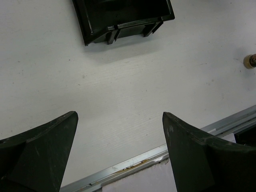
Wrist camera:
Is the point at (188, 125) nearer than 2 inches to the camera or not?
no
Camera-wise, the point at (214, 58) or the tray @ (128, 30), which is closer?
tray @ (128, 30)
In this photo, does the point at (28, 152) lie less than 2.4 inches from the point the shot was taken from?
no
